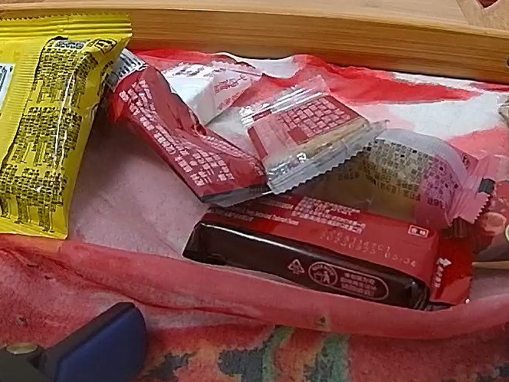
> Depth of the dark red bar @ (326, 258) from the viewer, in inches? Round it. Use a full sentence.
The distance between the lens and the dark red bar @ (326, 258) is 6 inches.
